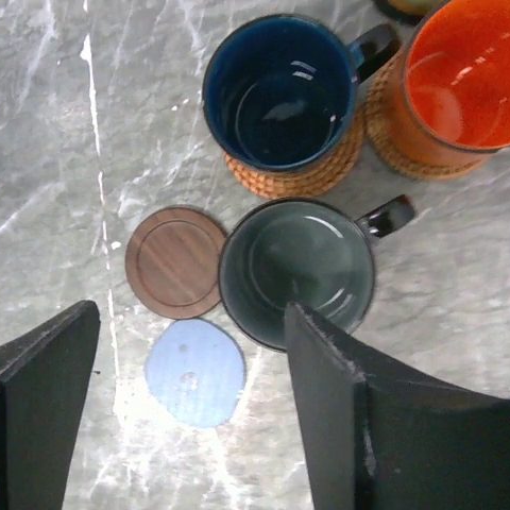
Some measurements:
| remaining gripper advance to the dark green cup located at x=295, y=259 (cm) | 13 |
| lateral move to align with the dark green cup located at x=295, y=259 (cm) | 7 right |
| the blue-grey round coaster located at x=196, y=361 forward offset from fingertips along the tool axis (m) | 0.09 |
